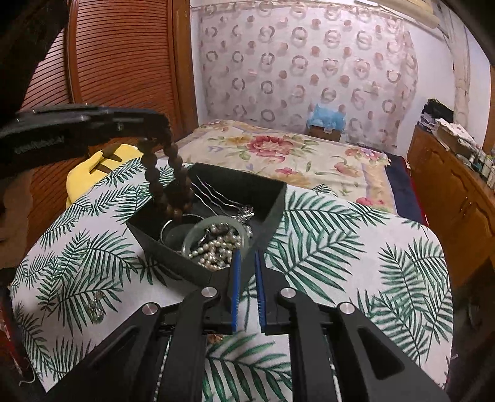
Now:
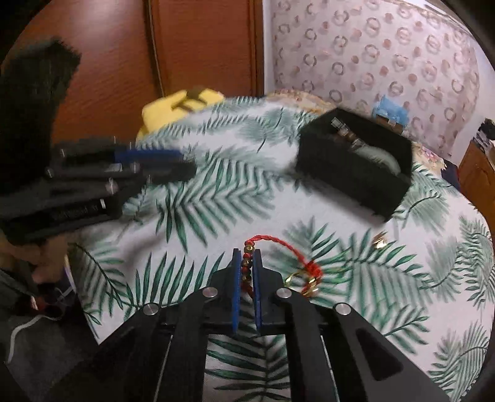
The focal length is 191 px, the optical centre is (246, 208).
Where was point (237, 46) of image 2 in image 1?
[157, 87]
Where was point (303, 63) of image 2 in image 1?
[232, 88]
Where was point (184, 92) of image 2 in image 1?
[100, 153]
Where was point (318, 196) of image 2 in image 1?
[158, 284]
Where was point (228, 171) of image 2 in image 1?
[97, 262]
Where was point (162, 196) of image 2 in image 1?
[60, 288]
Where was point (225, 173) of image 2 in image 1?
[95, 265]
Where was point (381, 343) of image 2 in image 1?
on the gripper
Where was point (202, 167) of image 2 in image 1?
[83, 259]
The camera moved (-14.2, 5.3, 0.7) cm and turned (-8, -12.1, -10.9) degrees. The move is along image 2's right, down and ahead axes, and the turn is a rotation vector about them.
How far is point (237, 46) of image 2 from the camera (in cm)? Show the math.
Match in image 1: (157, 87)
Lens distortion: too large to triangulate
Depth ≈ 86.0 cm
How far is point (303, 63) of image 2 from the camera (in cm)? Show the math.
Match in image 1: (232, 88)
Lens distortion: too large to triangulate
Depth ≈ 156.7 cm
